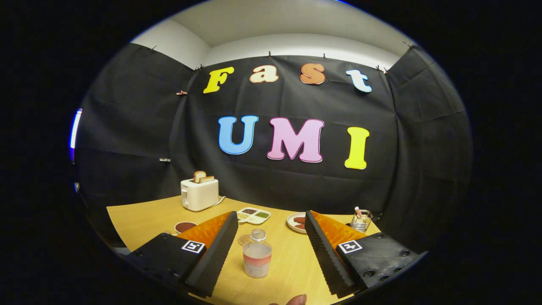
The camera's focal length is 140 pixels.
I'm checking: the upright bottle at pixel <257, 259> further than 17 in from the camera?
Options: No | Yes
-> No
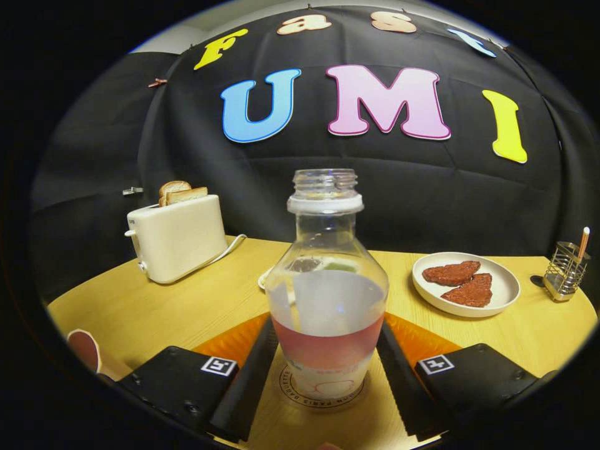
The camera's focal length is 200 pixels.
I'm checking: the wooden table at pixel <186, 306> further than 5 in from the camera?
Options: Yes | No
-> Yes
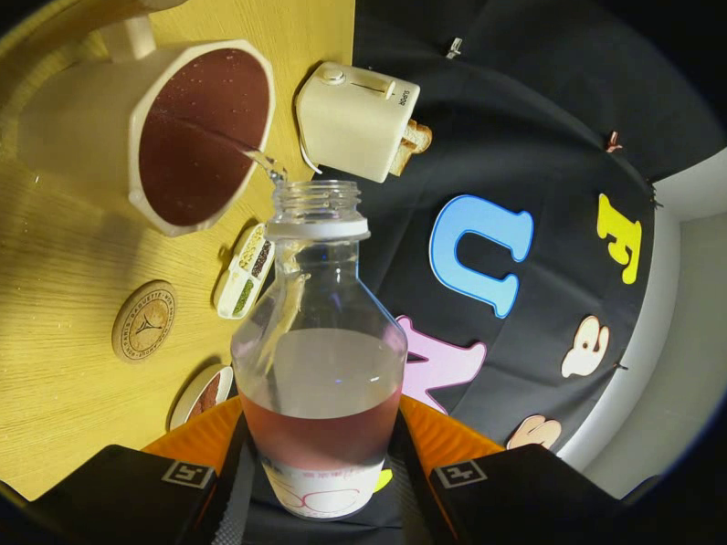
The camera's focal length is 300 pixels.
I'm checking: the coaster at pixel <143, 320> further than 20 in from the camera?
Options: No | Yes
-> No
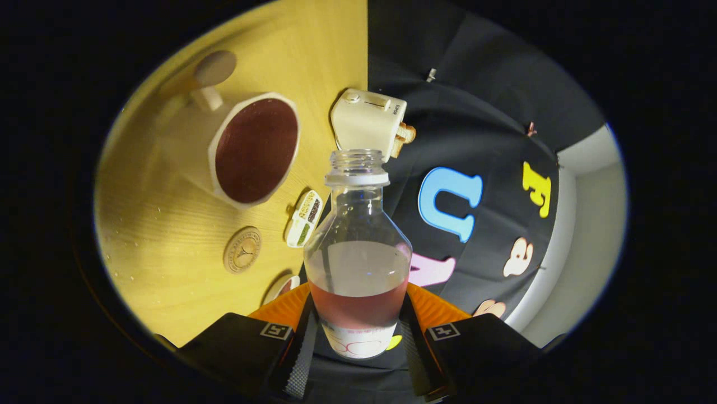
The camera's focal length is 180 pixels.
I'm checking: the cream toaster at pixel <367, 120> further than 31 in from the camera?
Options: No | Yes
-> No
